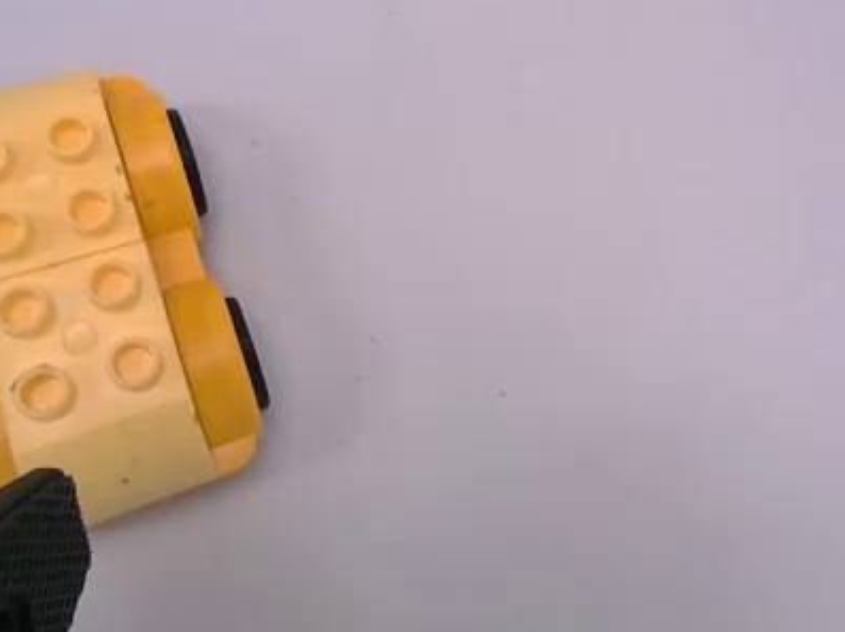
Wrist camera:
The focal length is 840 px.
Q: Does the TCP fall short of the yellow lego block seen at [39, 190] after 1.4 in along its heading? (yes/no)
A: yes
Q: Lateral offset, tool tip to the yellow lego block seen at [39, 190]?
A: left 0.086 m
